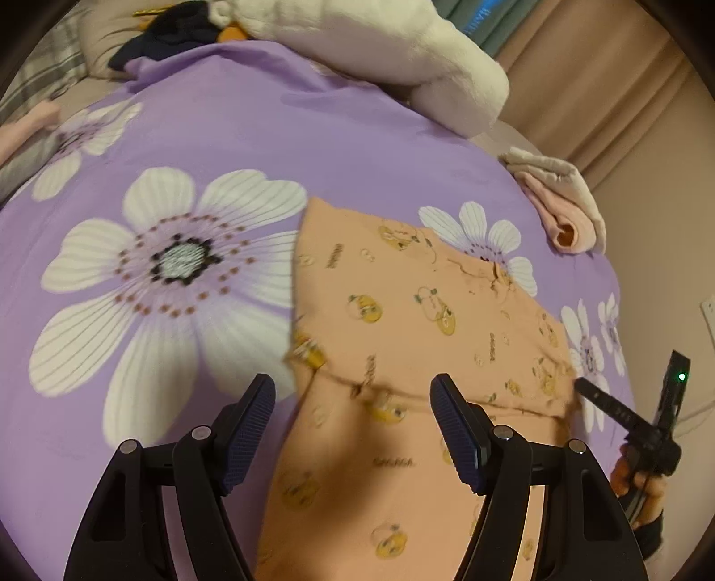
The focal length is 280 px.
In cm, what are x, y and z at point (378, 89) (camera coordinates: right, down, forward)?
(3.5, -33.4, 32.7)

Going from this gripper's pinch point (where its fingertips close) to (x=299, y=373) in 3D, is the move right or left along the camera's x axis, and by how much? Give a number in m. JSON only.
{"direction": "left", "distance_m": 0.034}

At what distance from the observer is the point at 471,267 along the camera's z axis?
30.4 centimetres

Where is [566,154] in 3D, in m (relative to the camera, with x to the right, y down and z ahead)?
(1.045, -0.752, 0.909)

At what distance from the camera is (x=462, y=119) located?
1.086 feet

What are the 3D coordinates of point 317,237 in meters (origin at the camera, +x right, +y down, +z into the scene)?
(-0.032, -0.056, 0.220)

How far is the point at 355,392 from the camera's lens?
0.547 ft

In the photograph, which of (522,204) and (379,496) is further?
(522,204)

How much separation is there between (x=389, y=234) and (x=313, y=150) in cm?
14.4

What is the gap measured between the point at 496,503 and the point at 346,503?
0.110 metres

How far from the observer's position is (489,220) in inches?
14.86

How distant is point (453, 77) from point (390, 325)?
344mm

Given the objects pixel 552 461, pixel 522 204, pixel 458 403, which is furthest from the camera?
pixel 522 204

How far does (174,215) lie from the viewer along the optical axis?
7.02 inches

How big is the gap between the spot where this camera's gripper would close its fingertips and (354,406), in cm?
4.1

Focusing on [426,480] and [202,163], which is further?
[202,163]

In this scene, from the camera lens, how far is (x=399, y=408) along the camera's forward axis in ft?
0.575

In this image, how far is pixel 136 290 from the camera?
14.0cm

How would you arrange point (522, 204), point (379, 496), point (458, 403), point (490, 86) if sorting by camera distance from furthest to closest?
point (522, 204) → point (490, 86) → point (379, 496) → point (458, 403)

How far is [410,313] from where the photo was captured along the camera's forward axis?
0.730 ft

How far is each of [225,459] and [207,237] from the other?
170 mm

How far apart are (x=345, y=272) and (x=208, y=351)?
11.7cm

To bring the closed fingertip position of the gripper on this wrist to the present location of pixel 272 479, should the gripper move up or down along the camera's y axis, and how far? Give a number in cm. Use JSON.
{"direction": "down", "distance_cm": 5.5}

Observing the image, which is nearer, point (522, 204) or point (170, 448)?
point (170, 448)

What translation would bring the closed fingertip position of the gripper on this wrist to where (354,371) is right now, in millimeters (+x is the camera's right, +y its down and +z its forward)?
(-1, 7, 42)

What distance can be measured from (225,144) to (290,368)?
0.244 meters

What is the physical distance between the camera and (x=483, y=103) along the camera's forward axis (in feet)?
0.924
